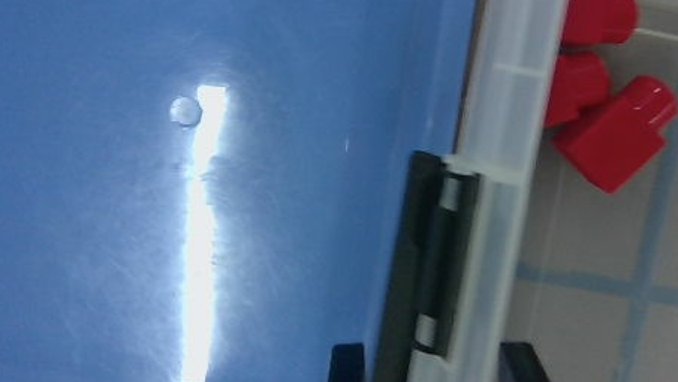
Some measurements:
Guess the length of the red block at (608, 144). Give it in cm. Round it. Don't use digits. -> Six centimetres.
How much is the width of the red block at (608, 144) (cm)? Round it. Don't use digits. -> Three centimetres.
